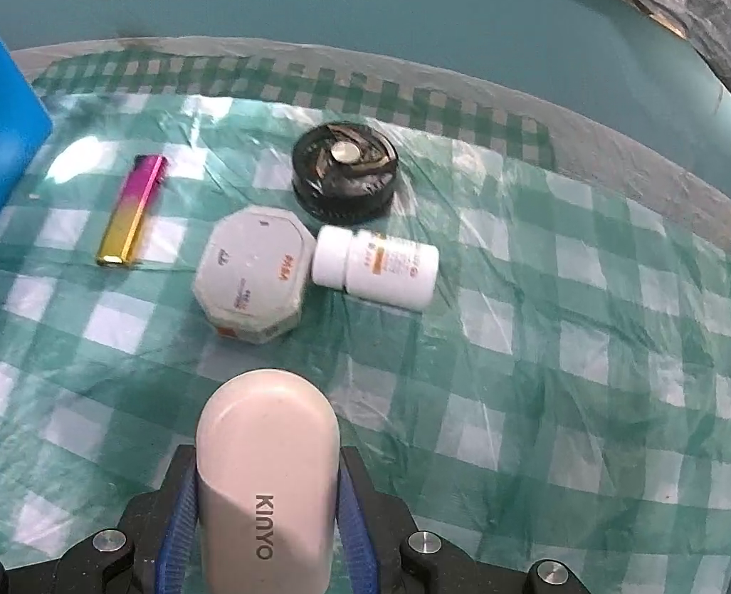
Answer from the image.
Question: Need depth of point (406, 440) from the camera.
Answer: about 19.5 centimeters

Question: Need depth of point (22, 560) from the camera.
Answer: about 14.1 centimeters

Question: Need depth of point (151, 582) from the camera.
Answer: about 5.6 centimeters

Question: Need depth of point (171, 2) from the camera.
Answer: about 66.3 centimeters

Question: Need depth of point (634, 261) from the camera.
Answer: about 25.4 centimeters

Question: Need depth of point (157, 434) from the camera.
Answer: about 18.2 centimeters

